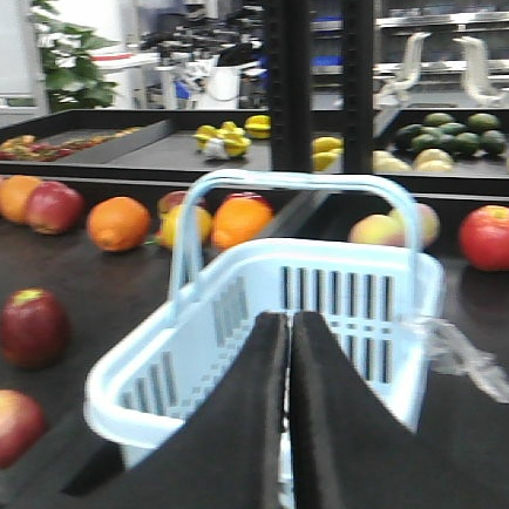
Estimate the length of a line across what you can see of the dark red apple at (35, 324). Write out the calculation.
Real span ≈ 8.5 cm
Opposite edges: (35, 289), (35, 368)
Apparent span = 368 - 289 = 79 px
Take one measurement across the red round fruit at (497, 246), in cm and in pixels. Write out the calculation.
Real span ≈ 9.1 cm
Opposite edges: (497, 205), (497, 270)
Apparent span = 270 - 205 = 65 px
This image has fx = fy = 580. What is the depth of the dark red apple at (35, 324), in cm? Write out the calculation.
Distance = focal length × real span / apparent span = 580 × 8.5 / 79 = 62.4 cm
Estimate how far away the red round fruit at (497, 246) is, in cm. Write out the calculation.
Distance = focal length × real span / apparent span = 580 × 9.1 / 65 = 81.2 cm
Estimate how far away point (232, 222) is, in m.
0.882
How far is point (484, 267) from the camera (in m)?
0.806
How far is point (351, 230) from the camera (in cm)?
98.1
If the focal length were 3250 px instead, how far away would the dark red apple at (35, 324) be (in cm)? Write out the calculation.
Distance = focal length × real span / apparent span = 3250 × 8.5 / 79 = 349.7 cm
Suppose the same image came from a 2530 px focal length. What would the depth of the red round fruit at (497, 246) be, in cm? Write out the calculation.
Distance = focal length × real span / apparent span = 2530 × 9.1 / 65 = 354.2 cm
